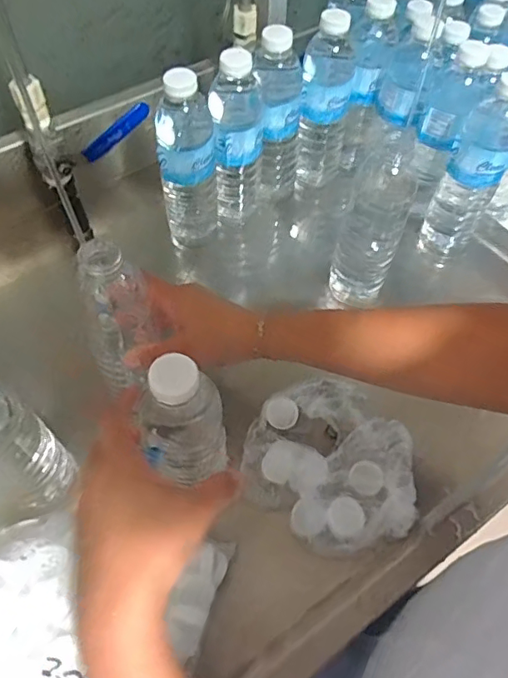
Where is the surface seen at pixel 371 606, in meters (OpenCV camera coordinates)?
(0.100, 0.228, 0.452)

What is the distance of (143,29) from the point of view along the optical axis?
701 millimetres

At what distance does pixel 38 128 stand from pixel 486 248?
1.706 ft

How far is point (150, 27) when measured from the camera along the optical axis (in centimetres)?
70.3

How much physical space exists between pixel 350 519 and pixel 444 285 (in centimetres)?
31.4

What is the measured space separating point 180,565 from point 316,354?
0.207 m

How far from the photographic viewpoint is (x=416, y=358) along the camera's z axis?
39.6cm

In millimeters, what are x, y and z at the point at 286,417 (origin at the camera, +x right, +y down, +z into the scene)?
(33, 78, 530)

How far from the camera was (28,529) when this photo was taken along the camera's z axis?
430mm

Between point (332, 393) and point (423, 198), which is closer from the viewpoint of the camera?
point (332, 393)

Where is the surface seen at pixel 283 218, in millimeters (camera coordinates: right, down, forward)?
(39, -158, 698)

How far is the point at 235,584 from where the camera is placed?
0.465m

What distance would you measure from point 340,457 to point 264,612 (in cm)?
15.1

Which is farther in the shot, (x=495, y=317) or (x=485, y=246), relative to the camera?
(x=485, y=246)

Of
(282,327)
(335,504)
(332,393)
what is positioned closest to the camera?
(282,327)

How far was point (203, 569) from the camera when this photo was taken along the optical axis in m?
0.434

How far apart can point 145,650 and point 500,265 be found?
1.881 ft

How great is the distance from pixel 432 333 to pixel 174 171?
324 millimetres

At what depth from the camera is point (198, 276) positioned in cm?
67.3

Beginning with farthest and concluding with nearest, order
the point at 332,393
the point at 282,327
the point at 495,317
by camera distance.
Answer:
the point at 332,393
the point at 282,327
the point at 495,317

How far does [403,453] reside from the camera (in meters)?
0.512

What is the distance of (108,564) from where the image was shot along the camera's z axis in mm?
268

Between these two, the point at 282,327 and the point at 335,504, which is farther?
the point at 335,504
